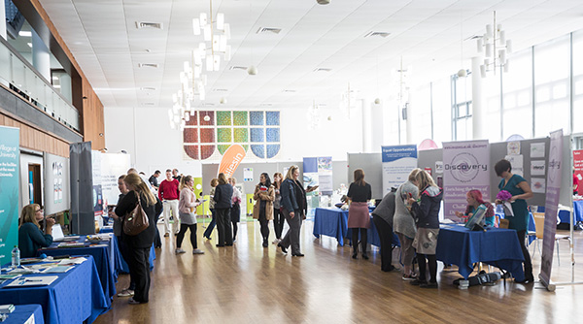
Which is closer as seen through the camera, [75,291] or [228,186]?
[75,291]

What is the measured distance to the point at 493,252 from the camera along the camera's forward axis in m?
5.75

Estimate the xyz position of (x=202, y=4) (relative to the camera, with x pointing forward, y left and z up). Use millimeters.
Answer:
(7465, 1302, 2312)

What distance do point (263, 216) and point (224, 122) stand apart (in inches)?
431

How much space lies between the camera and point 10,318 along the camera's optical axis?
8.96 feet

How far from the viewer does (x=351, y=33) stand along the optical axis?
947cm

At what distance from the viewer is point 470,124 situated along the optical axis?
1397cm

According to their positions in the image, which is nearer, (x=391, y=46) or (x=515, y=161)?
(x=515, y=161)

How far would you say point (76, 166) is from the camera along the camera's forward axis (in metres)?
6.94

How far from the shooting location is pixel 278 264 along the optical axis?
752 cm

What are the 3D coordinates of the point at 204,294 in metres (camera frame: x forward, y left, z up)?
(5.80, 0.99, -1.51)

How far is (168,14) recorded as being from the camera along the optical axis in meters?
7.92

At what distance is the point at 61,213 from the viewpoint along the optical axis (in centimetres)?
884

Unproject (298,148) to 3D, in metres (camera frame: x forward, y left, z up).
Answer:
(20.73, -0.30, 0.53)

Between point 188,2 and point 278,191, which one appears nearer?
point 188,2

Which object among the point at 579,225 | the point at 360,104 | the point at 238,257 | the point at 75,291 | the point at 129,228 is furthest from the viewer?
the point at 360,104

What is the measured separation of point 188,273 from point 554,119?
855 cm

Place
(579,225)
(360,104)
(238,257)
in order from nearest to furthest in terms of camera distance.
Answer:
(238,257), (579,225), (360,104)

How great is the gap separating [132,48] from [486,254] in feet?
25.0

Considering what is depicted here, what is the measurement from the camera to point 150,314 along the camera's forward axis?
501cm

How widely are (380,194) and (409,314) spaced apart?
15.9 ft

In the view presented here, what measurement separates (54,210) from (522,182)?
21.5 ft

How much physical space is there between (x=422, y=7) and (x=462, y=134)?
7.24 m
